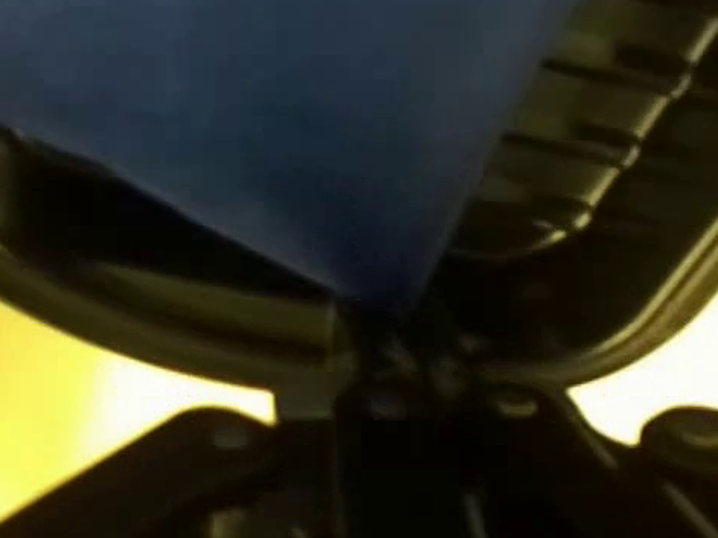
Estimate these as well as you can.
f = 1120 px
Camera distance of point (223,307)?

The camera is 0.218 metres from point (223,307).

Estimate the real-world distance between point (52,393) and point (519,320).

Roughly 0.109 metres in a straight line.

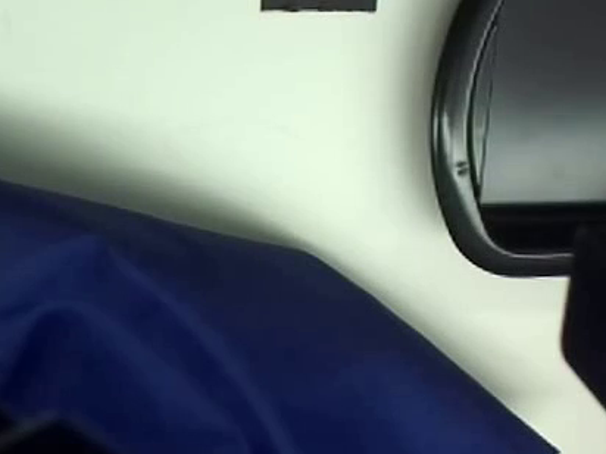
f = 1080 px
Camera distance of the cloth @ (278,347)?

The camera is 0.463 metres from the cloth @ (278,347).

Estimate the real-world distance between point (133,334) and the cloth @ (278,347).

Roughly 0.062 metres in a straight line.

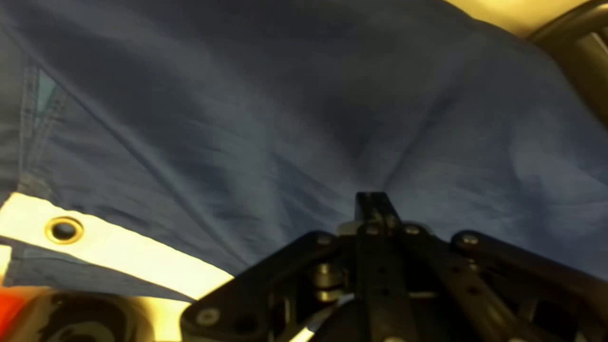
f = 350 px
Camera distance of the cloth @ (265,113)?

The camera is 0.185 metres from the cloth @ (265,113).

Estimate the real-world distance between the cloth @ (265,113) and point (158,57).

Roughly 0.058 metres in a straight line.

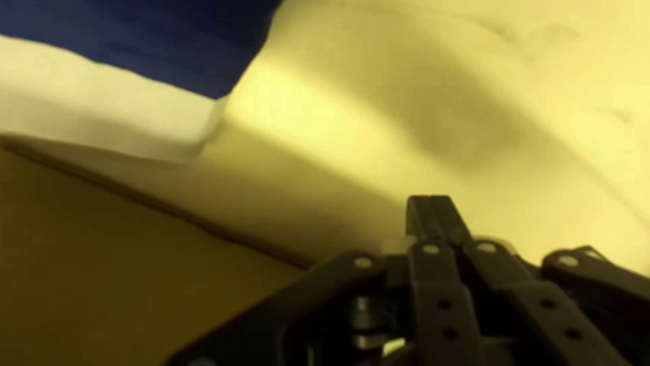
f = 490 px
Camera distance of point (429,158)?

The camera is 0.206 metres from point (429,158).

Estimate the real-world distance between point (523,192) and point (167,188).

Roughly 0.158 metres in a straight line.

